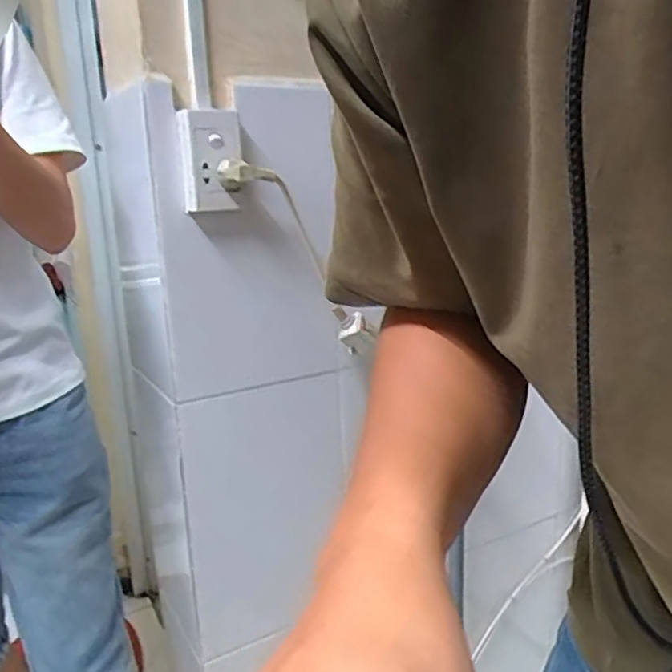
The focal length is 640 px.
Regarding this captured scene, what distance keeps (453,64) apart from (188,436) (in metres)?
0.692

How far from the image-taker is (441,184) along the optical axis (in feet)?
0.882

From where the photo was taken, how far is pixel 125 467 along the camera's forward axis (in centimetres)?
156.6

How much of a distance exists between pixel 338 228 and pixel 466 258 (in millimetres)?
106

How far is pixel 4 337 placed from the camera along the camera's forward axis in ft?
2.407

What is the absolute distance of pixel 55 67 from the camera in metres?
1.060

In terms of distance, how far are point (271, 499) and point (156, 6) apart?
66.6cm

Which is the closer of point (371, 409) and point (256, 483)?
point (371, 409)

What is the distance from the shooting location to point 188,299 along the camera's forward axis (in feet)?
2.596

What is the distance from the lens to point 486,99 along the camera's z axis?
0.814 ft

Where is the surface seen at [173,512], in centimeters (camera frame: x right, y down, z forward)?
(-44.4, 48.4, 175.2)

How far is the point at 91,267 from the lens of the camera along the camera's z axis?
131.3 centimetres

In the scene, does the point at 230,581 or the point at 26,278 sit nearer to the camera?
the point at 26,278

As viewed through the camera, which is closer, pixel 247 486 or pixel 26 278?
pixel 26 278

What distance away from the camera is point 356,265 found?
1.219 ft

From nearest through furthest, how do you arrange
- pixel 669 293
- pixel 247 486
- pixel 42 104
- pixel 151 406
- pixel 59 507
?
pixel 669 293, pixel 42 104, pixel 59 507, pixel 247 486, pixel 151 406

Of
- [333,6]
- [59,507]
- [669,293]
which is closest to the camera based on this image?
[669,293]

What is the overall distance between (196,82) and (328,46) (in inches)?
19.56

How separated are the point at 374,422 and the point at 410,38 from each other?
193mm

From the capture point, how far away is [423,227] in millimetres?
312

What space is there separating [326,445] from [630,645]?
2.090ft

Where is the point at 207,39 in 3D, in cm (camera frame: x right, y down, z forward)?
(-14.3, -33.0, 71.3)

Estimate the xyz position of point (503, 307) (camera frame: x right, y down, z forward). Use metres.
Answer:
(0.078, -0.013, 0.299)
